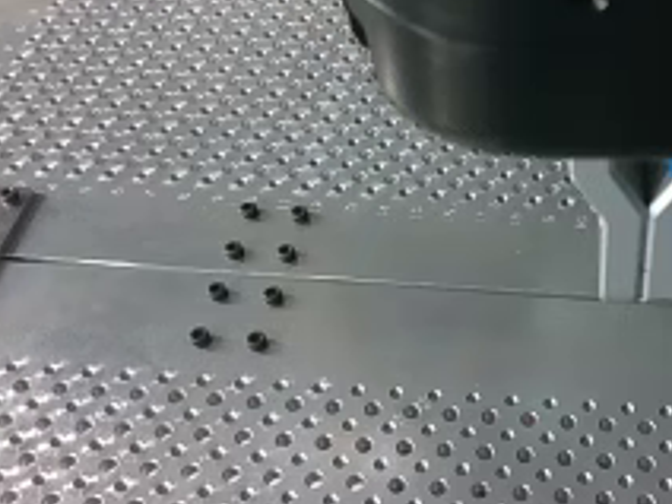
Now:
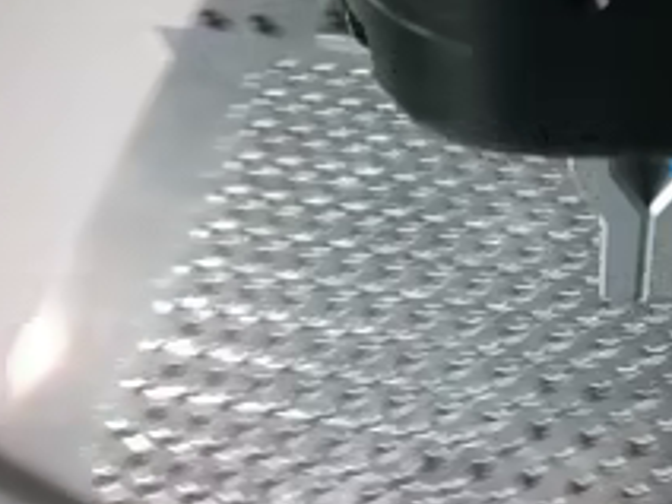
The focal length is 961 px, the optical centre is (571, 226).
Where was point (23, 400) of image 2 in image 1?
out of view
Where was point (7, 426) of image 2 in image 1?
out of view
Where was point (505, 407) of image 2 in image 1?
out of view
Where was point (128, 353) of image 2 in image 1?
out of view
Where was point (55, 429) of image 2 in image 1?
out of view
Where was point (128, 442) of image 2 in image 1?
out of view
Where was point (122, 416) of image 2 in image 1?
out of view
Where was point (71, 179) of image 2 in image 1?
out of view
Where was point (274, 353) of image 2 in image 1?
out of view
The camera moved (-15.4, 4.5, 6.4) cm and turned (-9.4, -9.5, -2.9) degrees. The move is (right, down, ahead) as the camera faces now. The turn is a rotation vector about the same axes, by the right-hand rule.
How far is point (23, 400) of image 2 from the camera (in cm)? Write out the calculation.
Match in image 1: out of view, so can't triangulate
Estimated depth ≈ 41.2 cm
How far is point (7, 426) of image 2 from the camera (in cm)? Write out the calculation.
Match in image 1: out of view, so can't triangulate
Estimated depth ≈ 40.7 cm
